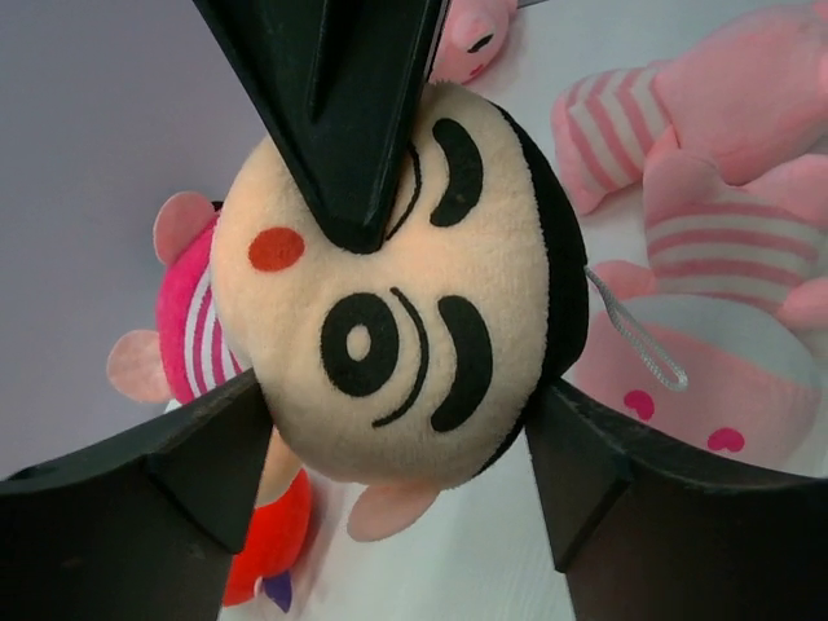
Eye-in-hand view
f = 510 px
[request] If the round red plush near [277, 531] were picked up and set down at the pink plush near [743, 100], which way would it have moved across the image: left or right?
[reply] right
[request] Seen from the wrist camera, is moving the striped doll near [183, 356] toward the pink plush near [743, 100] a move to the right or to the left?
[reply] right
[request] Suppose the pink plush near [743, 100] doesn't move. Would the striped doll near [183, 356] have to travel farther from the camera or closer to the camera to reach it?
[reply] farther
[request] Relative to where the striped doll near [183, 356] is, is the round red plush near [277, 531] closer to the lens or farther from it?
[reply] farther
